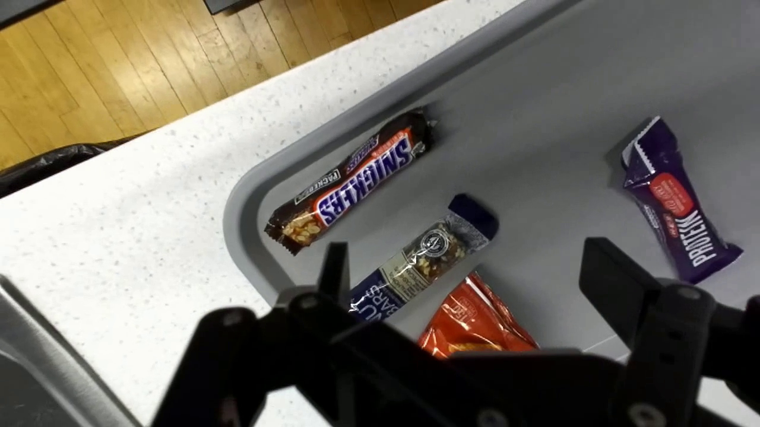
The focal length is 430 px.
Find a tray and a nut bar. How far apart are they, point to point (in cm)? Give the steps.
Tray: pixel (542, 89), depth ≈ 29.5 cm
Nut bar: pixel (307, 215), depth ≈ 28.7 cm
Offset across the image ≈ 18.0 cm
Depth offset = 29.5 - 28.7 = 0.8 cm
Total distance = √(offset across the image² + depth offset²) = √(18.0² + 0.8²) = 18.0 cm
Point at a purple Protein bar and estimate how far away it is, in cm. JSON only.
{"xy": [658, 184], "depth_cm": 30.3}
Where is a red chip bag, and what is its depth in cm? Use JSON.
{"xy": [473, 325], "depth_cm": 33.4}
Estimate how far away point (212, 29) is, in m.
1.079
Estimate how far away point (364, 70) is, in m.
0.285
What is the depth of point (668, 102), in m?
0.304
